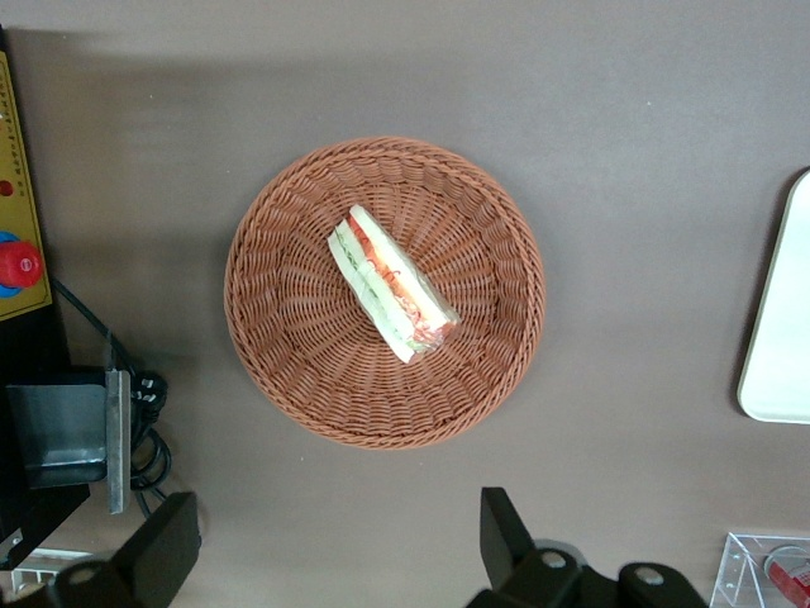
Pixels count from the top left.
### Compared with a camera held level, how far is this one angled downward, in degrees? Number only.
77

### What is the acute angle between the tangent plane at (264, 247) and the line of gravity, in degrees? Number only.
29

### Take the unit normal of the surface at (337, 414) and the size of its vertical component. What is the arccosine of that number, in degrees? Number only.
50

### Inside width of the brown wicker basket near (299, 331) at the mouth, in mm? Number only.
271

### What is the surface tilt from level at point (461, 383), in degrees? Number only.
48

